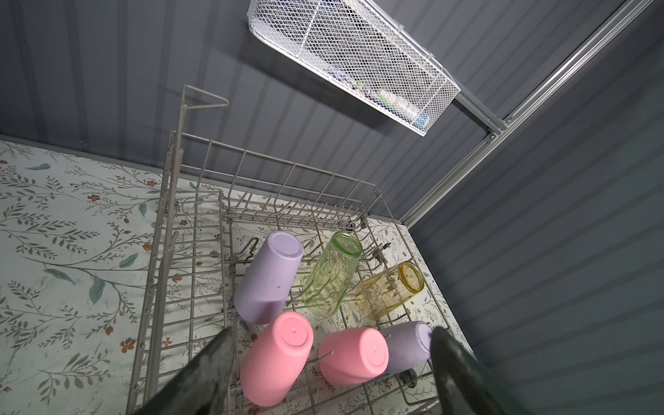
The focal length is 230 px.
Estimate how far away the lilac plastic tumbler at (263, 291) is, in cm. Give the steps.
True size ≈ 14.5 cm
Edge pixels: (248, 321), (293, 236)
Size in the image = √((293 − 248)² + (321 − 236)²) = 96 px
Depth = focal length × true size ÷ size in the image = 230 × 14.5 ÷ 96 = 34.7 cm
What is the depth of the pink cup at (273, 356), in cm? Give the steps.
True size ≈ 6.9 cm
Edge pixels: (254, 344), (300, 373)
Size in the image = √((300 − 254)² + (373 − 344)²) = 54 px
Depth = focal length × true size ÷ size in the image = 230 × 6.9 ÷ 54 = 29.4 cm
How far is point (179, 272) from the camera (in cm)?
40.9
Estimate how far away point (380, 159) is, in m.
0.719
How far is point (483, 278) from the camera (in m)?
0.738
